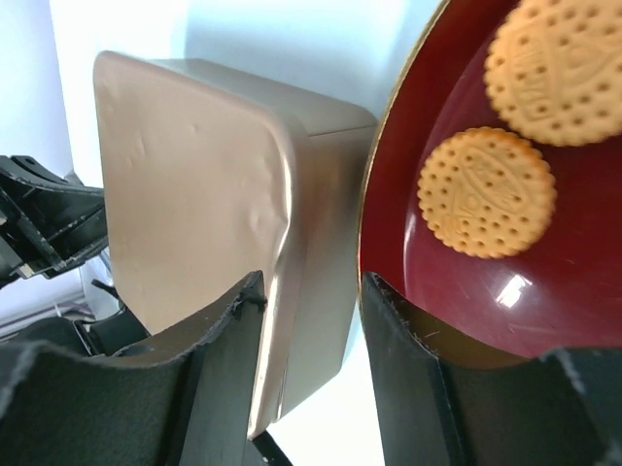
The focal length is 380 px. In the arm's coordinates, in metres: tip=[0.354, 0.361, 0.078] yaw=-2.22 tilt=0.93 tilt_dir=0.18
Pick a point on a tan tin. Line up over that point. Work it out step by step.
Tan tin: pixel (234, 167)
Where the gripper would land: (361, 257)
Offset right in the picture ≈ -0.038 m
Offset up in the picture ≈ 0.040 m
Picture right, in the arm's axes = (cos(yaw), sin(yaw)) = (cos(-2.22), sin(-2.22)) = (-0.605, -0.797)
Picture up, in the arm's axes = (-sin(yaw), cos(yaw)) = (0.797, -0.605)
Move = offset right × picture right + offset up × picture up = -0.038 × (-0.605, -0.797) + 0.040 × (0.797, -0.605) = (0.055, 0.006) m
New position = tip + move = (0.354, 0.361) + (0.055, 0.006) = (0.409, 0.367) m
Length of the move = √(0.055² + 0.006²) = 0.055 m
Lined up before the move (within 0.02 m)? 0.055 ≥ 0.02, so no
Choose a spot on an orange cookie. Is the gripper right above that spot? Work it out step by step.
Orange cookie: pixel (487, 184)
Where the gripper would land: (361, 257)
Offset right in the picture ≈ 0.047 m
Offset up in the picture ≈ 0.037 m
Picture right, in the arm's axes = (cos(yaw), sin(yaw)) = (cos(-2.22), sin(-2.22)) = (-0.605, -0.797)
Picture up, in the arm's axes = (-sin(yaw), cos(yaw)) = (0.797, -0.605)
Move = offset right × picture right + offset up × picture up = 0.047 × (-0.605, -0.797) + 0.037 × (0.797, -0.605) = (0.001, -0.060) m
New position = tip + move = (0.354, 0.361) + (0.001, -0.060) = (0.355, 0.301) m
Length of the move = √(0.001² + (-0.060)²) = 0.060 m
Lined up (within 0.02 m)? 0.060 ≥ 0.02, so no
